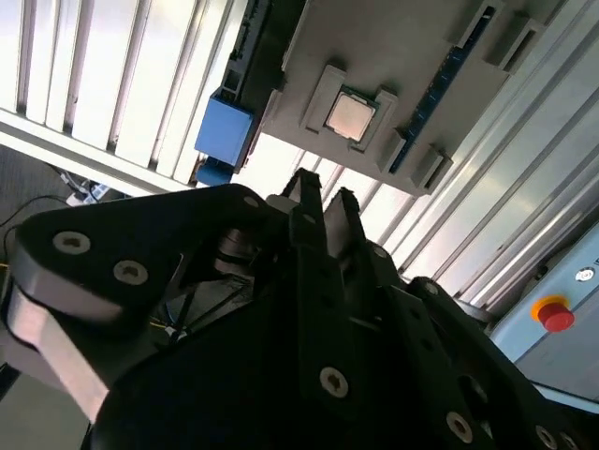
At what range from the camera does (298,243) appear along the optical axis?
0.100 metres

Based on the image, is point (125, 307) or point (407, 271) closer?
point (125, 307)

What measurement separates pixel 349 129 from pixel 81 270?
0.273m

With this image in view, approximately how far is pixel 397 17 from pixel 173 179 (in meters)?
0.241

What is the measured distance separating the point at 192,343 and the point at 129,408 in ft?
0.052

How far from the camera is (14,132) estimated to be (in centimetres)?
33.9

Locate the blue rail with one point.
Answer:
[223, 131]

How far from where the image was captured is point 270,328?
0.257 feet

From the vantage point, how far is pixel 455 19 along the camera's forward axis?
0.899 feet

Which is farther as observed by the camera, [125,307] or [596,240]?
[596,240]

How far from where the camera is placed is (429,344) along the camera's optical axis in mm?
84

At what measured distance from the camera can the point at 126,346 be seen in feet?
0.224

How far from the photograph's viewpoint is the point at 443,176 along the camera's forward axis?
1.047 ft

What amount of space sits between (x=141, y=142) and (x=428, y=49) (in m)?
0.259

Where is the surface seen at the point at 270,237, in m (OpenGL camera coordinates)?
(-0.008, -0.004, -0.110)

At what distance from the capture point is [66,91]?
319 millimetres

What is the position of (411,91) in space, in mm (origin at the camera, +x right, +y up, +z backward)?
(93, 108, -303)

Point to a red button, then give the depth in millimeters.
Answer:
[554, 314], 367 millimeters

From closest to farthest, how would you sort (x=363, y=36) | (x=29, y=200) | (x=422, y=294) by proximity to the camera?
1. (x=422, y=294)
2. (x=363, y=36)
3. (x=29, y=200)
